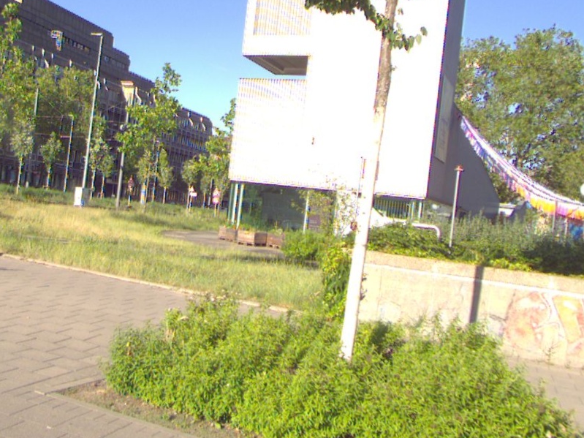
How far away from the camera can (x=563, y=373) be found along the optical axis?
8214 mm

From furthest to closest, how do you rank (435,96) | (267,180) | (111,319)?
(267,180) → (435,96) → (111,319)

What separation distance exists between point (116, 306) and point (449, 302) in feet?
12.8

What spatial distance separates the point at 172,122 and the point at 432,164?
12809 millimetres

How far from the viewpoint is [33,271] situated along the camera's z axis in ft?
32.4

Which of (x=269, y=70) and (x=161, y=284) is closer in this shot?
(x=161, y=284)

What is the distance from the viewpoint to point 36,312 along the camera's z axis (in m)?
7.10

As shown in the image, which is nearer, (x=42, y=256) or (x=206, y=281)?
(x=206, y=281)

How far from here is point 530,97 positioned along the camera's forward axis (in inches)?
2804

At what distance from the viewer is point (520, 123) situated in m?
69.4

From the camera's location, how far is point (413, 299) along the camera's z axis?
908 cm

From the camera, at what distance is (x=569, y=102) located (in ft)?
249

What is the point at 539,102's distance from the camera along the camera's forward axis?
229 feet

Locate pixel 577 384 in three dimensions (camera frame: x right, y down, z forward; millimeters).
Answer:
(2678, 1538, 7583)

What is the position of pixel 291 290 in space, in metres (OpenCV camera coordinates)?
(-0.05, 0.95, 10.12)

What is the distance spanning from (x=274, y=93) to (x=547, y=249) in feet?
70.3

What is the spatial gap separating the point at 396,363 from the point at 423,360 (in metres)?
0.56

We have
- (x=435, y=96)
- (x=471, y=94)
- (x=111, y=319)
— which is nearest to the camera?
(x=111, y=319)

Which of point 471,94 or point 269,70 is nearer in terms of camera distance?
point 269,70

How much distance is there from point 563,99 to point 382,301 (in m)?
65.2

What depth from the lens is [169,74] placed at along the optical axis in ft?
123

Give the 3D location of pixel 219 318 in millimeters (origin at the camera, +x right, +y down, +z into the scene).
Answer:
(-623, 807, 6074)

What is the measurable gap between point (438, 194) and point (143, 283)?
27.2 m
